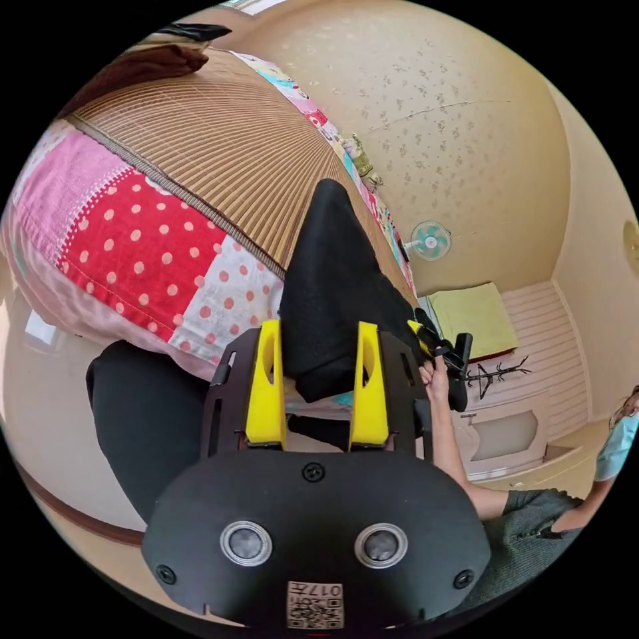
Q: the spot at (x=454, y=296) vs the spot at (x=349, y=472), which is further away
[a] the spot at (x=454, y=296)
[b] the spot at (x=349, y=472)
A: [a]
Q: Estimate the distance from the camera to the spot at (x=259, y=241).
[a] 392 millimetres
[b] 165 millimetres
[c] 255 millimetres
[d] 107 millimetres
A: [b]
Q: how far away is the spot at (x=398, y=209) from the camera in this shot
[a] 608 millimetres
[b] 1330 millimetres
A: [b]
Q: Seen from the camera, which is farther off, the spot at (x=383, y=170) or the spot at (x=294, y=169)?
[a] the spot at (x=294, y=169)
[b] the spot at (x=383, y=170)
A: [b]
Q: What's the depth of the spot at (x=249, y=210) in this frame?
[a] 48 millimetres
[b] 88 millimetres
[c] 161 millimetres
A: [c]
